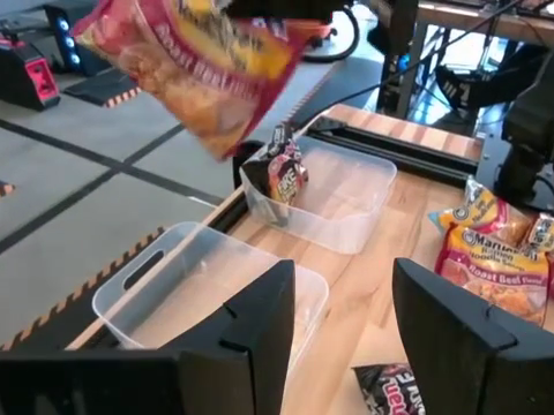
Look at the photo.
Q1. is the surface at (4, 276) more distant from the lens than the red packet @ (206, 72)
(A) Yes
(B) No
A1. A

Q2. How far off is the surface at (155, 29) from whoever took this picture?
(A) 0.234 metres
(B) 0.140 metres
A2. A

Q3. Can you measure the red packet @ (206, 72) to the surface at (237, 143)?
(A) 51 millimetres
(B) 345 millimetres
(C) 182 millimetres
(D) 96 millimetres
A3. A

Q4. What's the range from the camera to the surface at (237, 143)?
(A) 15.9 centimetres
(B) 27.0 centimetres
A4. B

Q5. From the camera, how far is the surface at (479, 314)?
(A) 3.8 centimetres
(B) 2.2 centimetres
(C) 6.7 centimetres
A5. C

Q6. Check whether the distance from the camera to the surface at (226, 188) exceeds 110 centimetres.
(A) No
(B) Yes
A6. B

